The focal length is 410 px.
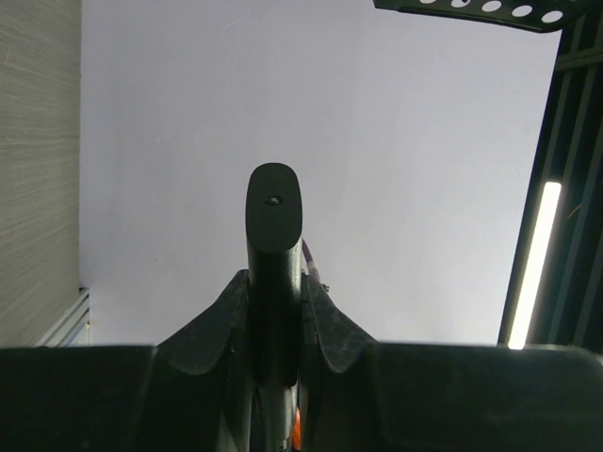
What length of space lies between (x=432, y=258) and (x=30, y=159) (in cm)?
77.0

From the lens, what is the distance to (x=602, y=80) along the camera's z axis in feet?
6.811

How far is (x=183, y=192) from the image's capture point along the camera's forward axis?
771 millimetres

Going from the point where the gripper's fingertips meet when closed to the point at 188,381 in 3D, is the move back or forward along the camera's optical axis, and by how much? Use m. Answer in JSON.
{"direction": "back", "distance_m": 0.106}

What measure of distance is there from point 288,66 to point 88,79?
1.178ft

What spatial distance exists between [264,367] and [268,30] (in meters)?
0.740

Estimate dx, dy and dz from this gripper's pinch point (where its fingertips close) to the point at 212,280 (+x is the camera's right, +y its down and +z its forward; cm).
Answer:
(-17.1, 9.1, 67.1)

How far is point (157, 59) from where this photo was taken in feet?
2.336

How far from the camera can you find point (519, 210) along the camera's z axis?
923 millimetres

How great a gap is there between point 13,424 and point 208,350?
0.045 metres

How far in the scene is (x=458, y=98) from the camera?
0.837 metres

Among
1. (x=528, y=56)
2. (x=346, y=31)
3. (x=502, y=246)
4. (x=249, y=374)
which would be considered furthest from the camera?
(x=502, y=246)

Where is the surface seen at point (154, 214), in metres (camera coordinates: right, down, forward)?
(-0.282, -0.023, 0.767)

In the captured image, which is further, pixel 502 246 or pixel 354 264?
pixel 502 246

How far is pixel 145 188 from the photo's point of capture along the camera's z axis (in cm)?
75.3

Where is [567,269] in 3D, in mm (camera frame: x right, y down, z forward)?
(1343, 222, 2111)

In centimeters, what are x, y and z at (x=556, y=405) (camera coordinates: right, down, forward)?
(2.0, 1.4, 3.2)

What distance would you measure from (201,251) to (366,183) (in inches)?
14.31

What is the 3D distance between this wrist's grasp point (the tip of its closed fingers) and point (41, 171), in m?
0.544

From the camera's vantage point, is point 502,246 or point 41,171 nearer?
point 41,171

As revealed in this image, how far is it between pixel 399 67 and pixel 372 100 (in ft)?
0.265

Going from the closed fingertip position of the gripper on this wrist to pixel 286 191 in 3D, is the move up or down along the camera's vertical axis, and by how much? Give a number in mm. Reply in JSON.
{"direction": "up", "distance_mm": 28}

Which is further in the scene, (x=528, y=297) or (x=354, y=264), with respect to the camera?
(x=528, y=297)

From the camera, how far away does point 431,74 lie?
81.6 centimetres

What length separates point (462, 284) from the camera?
0.936 m

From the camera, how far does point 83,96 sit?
69.0 cm

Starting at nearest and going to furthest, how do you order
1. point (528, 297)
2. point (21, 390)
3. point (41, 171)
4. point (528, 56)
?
point (21, 390) < point (41, 171) < point (528, 56) < point (528, 297)
